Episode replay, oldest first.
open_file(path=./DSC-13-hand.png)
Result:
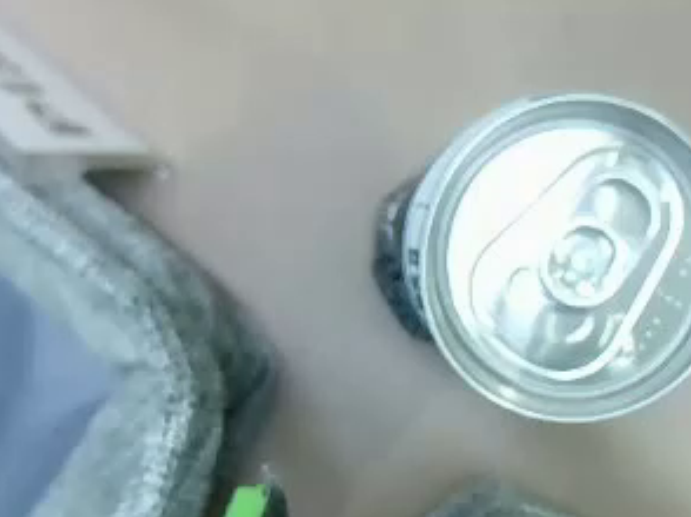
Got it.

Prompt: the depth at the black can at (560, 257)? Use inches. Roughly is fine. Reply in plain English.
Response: The depth of the black can at (560, 257) is 5 inches.

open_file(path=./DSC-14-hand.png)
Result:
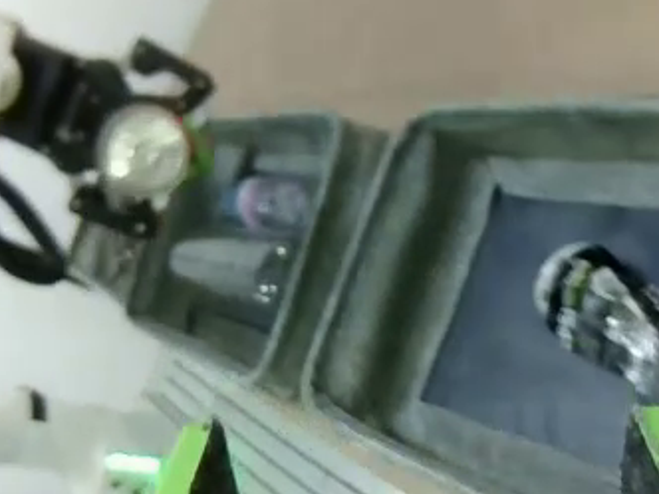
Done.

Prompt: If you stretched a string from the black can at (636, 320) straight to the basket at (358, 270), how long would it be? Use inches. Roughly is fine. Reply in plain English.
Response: Taking depth into account, the black can at (636, 320) and the basket at (358, 270) are 8 inches apart.

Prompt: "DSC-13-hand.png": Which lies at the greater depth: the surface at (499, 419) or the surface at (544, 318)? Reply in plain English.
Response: Of the surface at (499, 419) and the surface at (544, 318), the more remote from the camera is the surface at (499, 419).

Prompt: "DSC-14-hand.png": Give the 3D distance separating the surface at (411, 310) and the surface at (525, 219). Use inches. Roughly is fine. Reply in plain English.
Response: The distance of the surface at (411, 310) from the surface at (525, 219) is about 4 inches.

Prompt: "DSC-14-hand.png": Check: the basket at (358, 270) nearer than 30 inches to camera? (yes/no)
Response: yes

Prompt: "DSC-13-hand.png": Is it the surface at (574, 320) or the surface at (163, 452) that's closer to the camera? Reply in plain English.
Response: Of the surface at (574, 320) and the surface at (163, 452), the one in front from the camera's view is the surface at (574, 320).

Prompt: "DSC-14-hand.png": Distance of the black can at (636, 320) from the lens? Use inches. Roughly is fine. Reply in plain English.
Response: Along the camera's viewing axis, the black can at (636, 320) is 14 inches out.

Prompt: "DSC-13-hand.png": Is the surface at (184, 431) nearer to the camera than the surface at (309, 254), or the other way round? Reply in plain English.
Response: The nearer to the camera, of the surface at (309, 254) and the surface at (184, 431), is the surface at (184, 431).

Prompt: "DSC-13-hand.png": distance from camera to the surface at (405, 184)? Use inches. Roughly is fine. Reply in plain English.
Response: Looking through the camera, the surface at (405, 184) is about 10 inches away.

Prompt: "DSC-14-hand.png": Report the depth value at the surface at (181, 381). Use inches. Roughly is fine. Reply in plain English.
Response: Judging by eye, the surface at (181, 381) is 43 inches from the camera.

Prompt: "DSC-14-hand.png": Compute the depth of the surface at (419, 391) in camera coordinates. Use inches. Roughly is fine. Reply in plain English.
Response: Relative to the camera, the surface at (419, 391) sits at a depth of 19 inches.

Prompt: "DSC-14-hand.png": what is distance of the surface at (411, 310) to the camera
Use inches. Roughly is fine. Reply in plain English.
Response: The range from the camera to the surface at (411, 310) is 20 inches.

